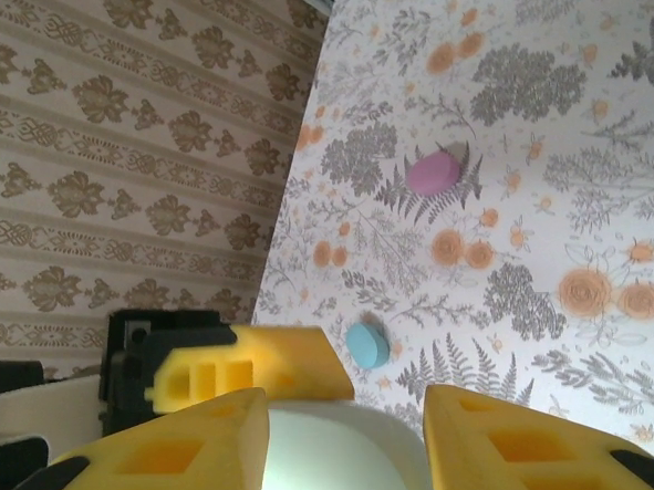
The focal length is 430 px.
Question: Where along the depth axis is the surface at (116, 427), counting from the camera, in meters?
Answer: 0.152

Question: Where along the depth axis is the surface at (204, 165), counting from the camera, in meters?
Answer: 0.734

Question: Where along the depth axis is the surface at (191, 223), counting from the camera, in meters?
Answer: 0.741

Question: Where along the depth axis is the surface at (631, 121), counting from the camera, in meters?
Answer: 0.350

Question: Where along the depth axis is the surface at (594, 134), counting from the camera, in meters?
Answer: 0.371

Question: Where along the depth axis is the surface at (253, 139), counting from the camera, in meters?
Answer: 0.779

